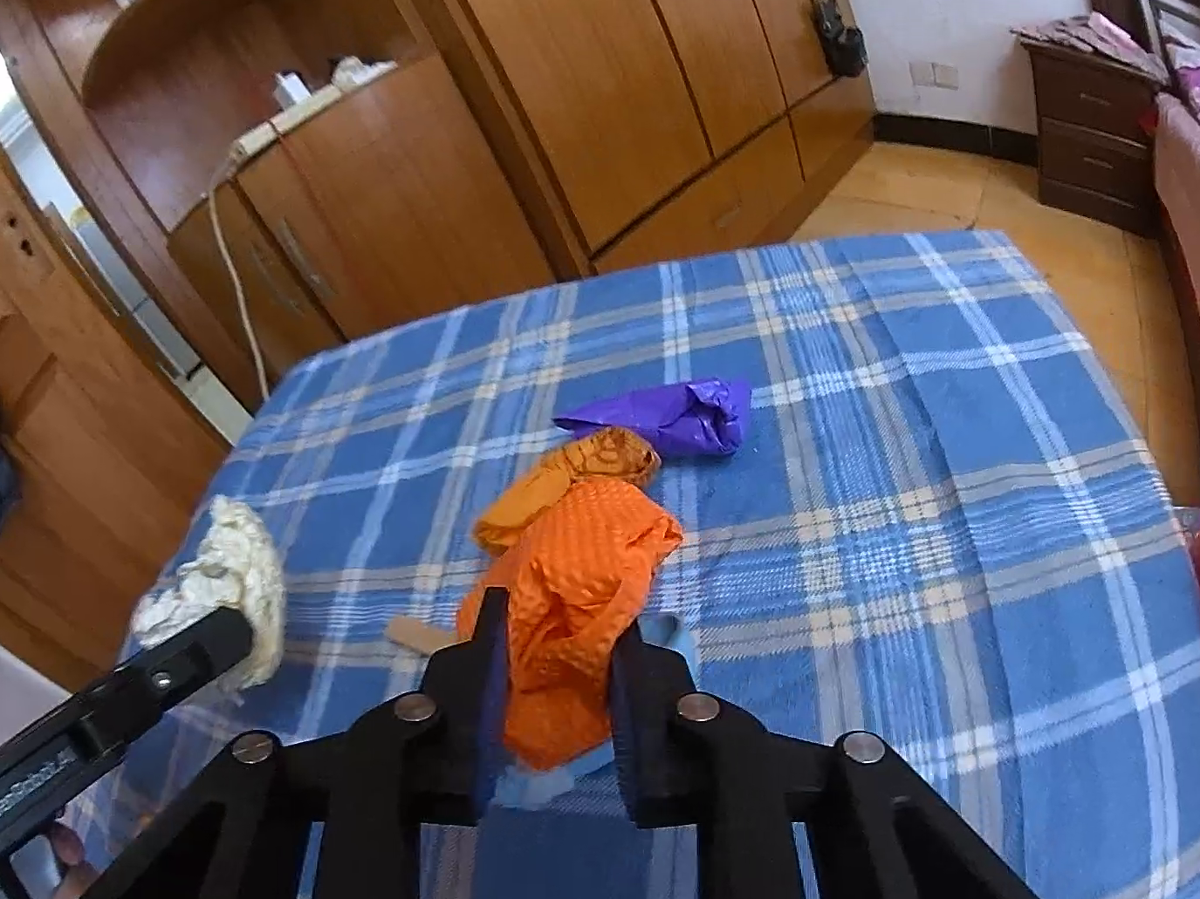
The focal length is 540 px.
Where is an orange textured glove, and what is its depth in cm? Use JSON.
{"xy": [576, 575], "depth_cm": 11.3}
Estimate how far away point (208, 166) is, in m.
0.751
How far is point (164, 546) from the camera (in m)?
0.747
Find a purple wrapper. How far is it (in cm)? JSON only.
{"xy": [702, 417], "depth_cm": 18.9}
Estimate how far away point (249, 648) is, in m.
0.142
